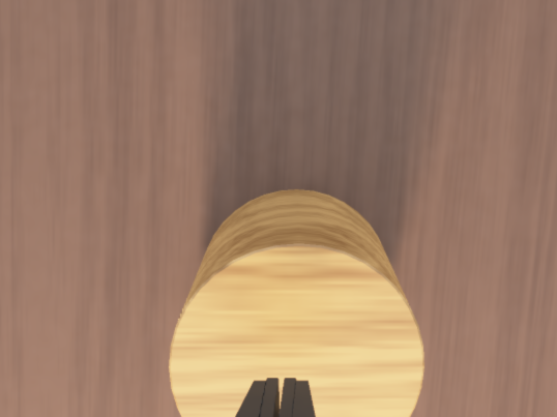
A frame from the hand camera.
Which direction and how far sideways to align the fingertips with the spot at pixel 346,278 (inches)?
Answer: 0.5 in right.
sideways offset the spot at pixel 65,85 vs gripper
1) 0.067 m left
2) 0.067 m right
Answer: 1)
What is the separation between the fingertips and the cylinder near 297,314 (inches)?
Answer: 0.9 in.
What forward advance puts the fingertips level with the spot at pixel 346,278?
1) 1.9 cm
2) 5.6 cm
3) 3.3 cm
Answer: 1)
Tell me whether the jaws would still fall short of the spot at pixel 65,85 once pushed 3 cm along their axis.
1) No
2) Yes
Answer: 2)
